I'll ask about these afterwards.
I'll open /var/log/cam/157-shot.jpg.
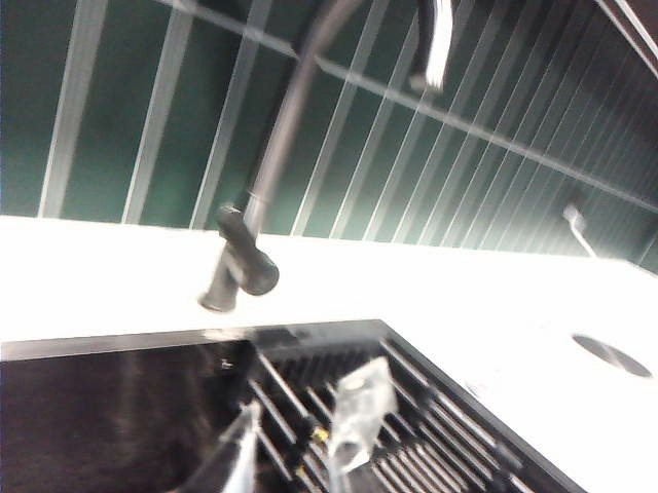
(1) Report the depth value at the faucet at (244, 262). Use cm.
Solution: 44.5 centimetres.
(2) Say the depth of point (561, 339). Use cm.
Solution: 88.3 centimetres.
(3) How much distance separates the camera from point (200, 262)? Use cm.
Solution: 57.7 centimetres.
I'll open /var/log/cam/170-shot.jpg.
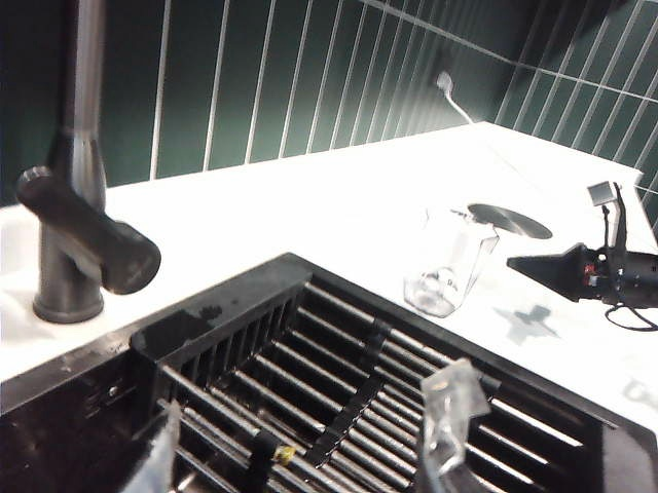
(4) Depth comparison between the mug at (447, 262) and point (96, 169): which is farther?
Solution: The mug at (447, 262).
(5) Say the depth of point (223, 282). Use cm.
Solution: 44.2 centimetres.
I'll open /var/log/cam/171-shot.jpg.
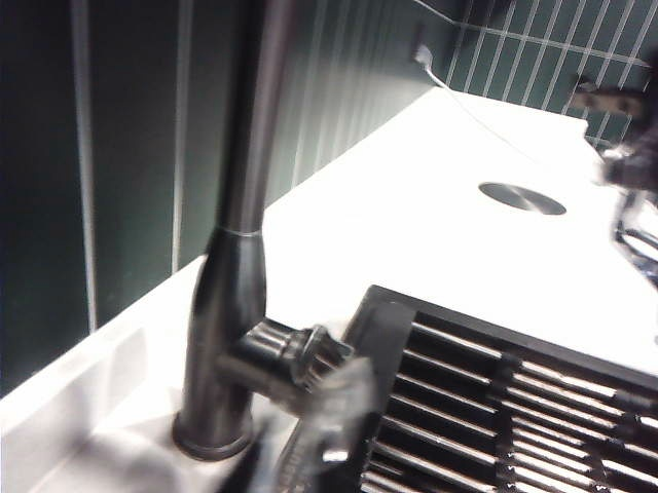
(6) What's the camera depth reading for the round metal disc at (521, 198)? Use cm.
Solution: 88.9 centimetres.
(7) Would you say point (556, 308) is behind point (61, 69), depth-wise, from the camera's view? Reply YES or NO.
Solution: YES.
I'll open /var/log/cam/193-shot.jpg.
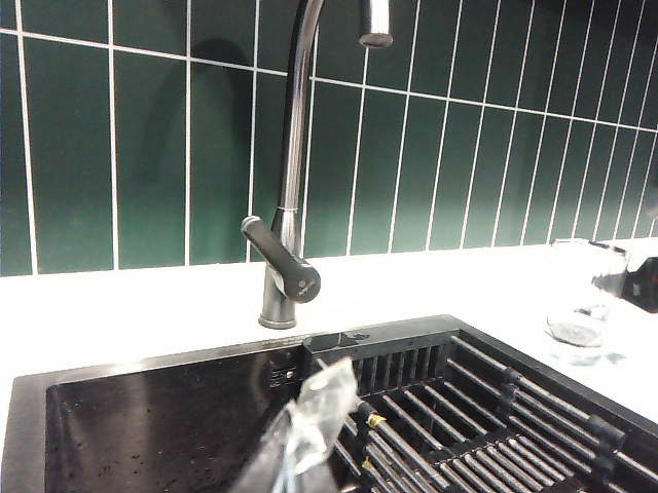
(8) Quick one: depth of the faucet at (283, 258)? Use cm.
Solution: 47.0 centimetres.
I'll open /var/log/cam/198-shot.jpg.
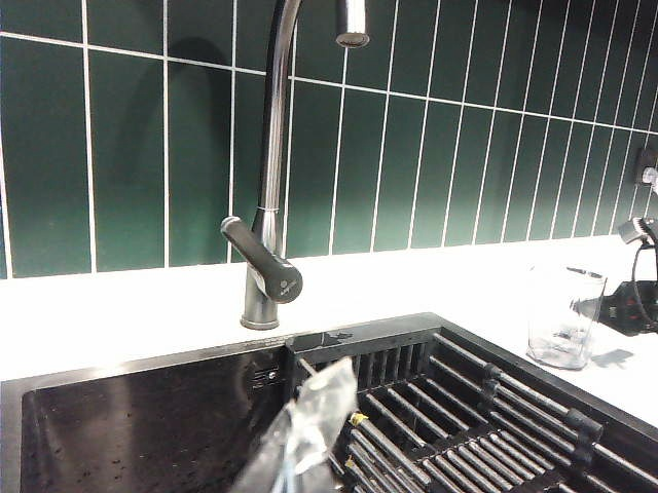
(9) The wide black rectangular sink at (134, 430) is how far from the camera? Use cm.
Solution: 43.6 centimetres.
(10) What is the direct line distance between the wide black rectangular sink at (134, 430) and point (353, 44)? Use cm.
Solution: 38.8 centimetres.
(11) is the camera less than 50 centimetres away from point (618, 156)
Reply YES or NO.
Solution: NO.
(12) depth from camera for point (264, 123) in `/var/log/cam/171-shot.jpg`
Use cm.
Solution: 20.3 centimetres.
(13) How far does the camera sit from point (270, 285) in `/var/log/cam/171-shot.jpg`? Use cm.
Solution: 45.4 centimetres.
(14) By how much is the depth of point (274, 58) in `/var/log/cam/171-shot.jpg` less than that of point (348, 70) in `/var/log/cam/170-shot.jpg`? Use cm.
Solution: 56.5 centimetres.
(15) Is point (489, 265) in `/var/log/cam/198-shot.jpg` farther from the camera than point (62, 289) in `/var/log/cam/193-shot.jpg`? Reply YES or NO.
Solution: YES.
